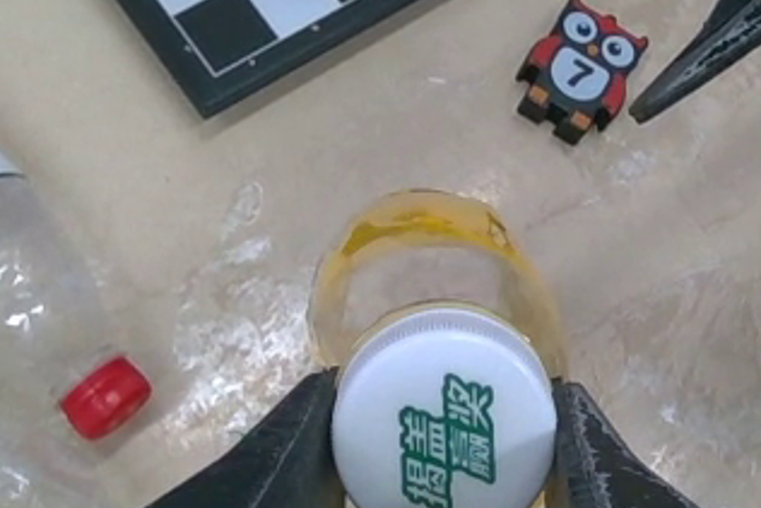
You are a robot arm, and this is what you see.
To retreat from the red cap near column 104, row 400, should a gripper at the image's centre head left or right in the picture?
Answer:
right
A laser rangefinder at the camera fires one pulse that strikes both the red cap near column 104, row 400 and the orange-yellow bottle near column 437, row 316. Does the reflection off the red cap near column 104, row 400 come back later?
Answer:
yes
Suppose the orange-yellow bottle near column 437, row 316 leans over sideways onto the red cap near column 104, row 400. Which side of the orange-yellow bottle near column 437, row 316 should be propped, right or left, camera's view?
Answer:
left
